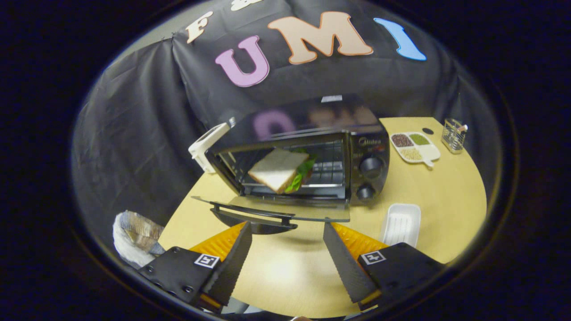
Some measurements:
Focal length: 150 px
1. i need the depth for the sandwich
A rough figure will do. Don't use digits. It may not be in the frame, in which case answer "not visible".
twenty-nine centimetres
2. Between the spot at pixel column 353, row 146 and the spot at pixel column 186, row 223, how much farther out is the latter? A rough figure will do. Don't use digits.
twenty-three centimetres
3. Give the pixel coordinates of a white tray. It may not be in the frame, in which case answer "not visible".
column 400, row 223
